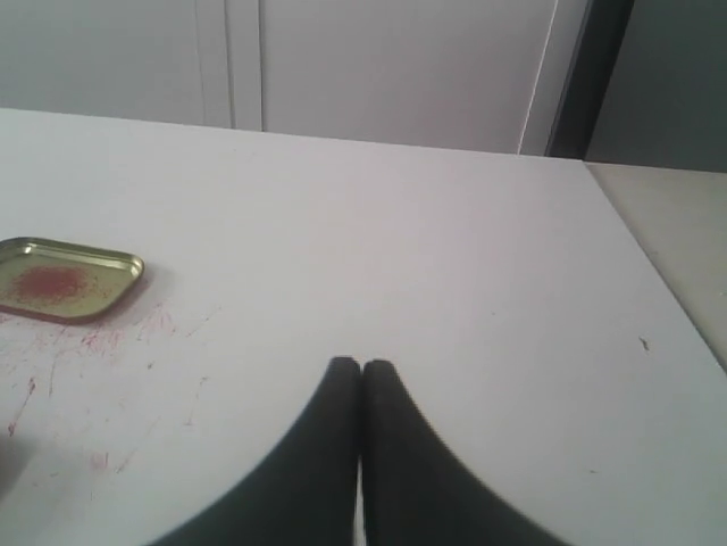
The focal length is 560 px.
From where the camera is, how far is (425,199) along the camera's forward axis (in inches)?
23.69

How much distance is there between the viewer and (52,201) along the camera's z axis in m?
0.55

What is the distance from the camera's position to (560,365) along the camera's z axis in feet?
1.33

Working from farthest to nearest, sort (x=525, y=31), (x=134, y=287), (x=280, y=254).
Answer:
1. (x=525, y=31)
2. (x=280, y=254)
3. (x=134, y=287)

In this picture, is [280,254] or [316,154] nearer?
[280,254]

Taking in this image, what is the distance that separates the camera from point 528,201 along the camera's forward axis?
0.61 m

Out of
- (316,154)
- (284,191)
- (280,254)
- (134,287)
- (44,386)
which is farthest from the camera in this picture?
(316,154)

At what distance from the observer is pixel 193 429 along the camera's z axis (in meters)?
0.34

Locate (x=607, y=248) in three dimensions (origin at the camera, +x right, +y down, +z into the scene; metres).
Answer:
(0.235, -0.001, 0.542)

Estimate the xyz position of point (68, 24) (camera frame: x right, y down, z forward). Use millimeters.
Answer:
(-446, -341, 858)

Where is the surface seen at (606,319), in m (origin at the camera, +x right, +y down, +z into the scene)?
(0.196, 0.056, 0.454)

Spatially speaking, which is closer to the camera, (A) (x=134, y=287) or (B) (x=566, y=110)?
(A) (x=134, y=287)

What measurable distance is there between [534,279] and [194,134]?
0.45m

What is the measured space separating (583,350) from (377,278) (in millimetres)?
170

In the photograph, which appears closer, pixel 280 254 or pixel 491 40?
pixel 280 254

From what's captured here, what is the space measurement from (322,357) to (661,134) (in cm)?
69.4

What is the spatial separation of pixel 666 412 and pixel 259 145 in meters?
0.51

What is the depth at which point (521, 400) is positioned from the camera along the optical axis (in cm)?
37.6

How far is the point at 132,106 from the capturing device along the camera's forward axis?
2.976 feet

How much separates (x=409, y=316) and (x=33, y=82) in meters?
0.80

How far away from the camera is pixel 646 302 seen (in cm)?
47.5

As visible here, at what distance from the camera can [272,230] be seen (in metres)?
0.53

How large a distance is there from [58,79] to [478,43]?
0.66m
